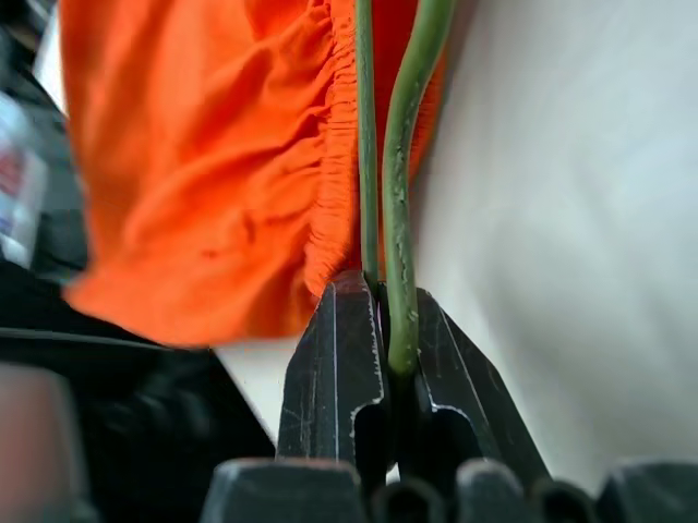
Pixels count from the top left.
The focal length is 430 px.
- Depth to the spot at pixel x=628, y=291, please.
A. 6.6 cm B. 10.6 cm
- B.
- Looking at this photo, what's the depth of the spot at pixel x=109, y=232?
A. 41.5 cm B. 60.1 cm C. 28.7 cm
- C.
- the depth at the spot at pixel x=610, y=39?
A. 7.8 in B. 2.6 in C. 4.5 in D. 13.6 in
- C.
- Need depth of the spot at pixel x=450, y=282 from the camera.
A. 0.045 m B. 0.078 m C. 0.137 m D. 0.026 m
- C.
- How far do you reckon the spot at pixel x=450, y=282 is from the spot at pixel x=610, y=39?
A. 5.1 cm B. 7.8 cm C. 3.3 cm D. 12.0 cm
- B.
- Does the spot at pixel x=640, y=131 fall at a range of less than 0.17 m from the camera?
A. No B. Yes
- B.
